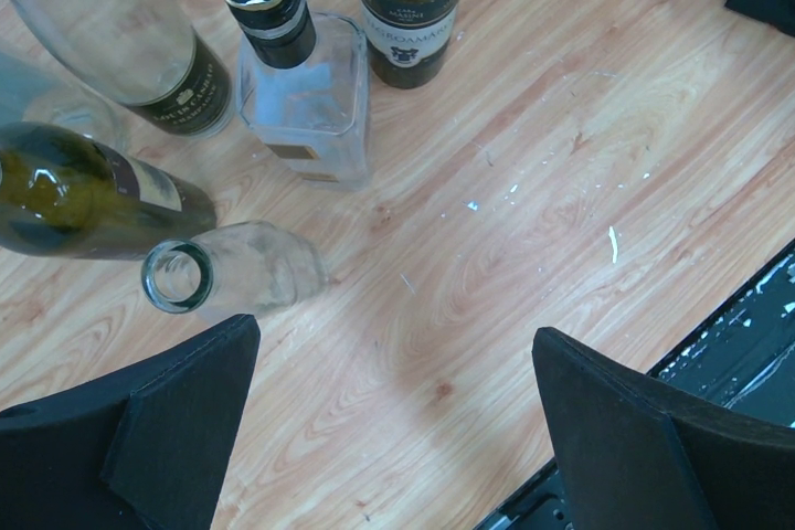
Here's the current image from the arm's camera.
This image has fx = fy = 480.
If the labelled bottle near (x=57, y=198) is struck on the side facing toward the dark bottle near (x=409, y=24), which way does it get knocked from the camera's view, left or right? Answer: left
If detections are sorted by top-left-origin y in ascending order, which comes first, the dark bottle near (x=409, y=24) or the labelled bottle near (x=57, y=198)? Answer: the dark bottle
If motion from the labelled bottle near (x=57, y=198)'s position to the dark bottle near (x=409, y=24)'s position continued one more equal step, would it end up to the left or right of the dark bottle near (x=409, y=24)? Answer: right
